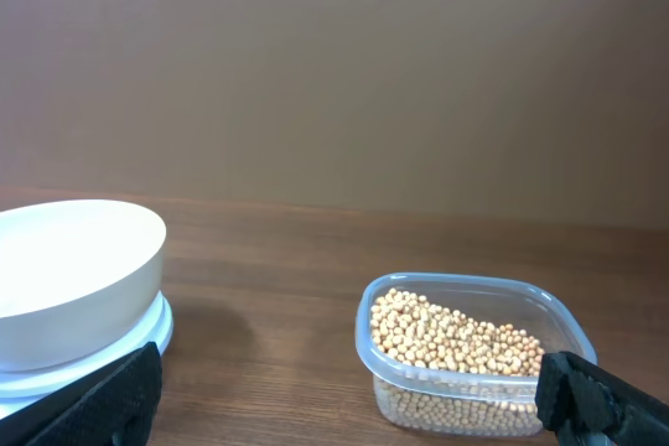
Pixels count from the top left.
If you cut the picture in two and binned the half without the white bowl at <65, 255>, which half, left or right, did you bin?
Right

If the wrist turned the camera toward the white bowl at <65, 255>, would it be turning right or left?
Left

